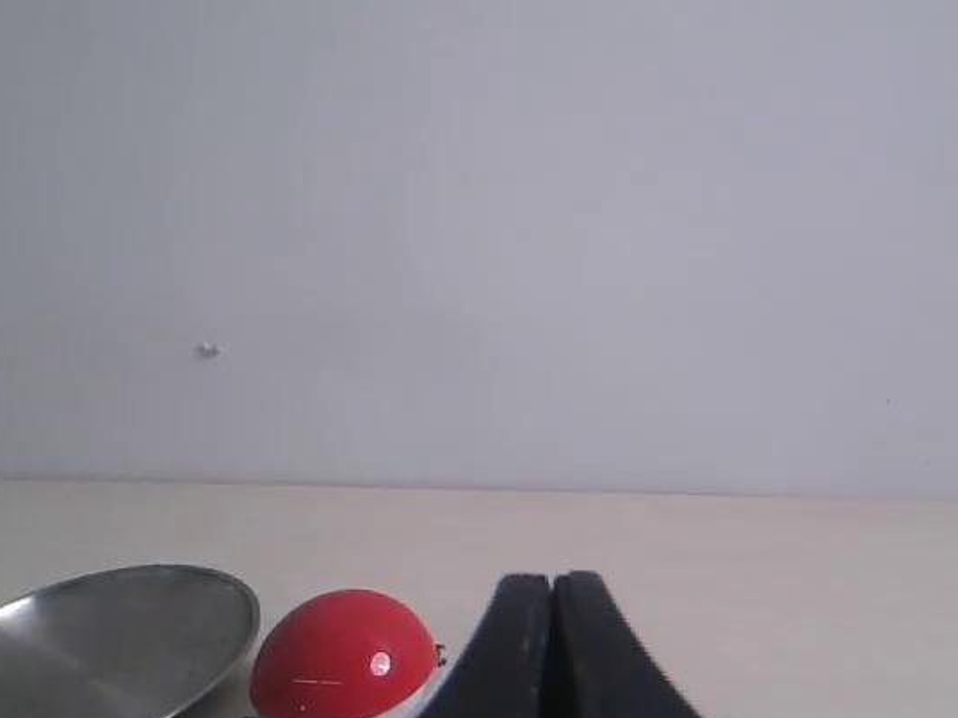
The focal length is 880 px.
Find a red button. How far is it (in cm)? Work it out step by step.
Position in the image: (349, 654)
Edge pixels: (252, 683), (428, 633)
Apparent size = sqrt((428 - 252)**2 + (683 - 633)**2) = 183 px
Real size ~ 8.7 cm
Depth = focal length * real size / apparent size = 880 * 8.7 / 183 = 41.8 cm
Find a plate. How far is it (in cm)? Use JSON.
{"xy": [95, 658], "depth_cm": 53.6}
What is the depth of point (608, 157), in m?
0.632
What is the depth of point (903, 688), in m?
0.470
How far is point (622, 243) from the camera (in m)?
0.652
